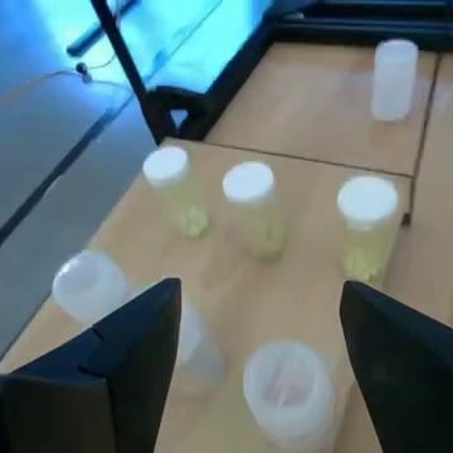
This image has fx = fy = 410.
[request] If the wrist camera rolled 180 degrees about its lens axis, on which side of the white bottle at (394, 57) would the small translucent bottle at (165, 169) appear, left or right?
[reply] right
[request] Would lifting the white bottle at (394, 57) straight up in the picture leave it on the right side of the image?
[reply] yes
[request] If paint floods the photo upward from the bottom, does the small translucent bottle at (165, 169) stay clear of it longer than the white bottle at (394, 57)?
[reply] no
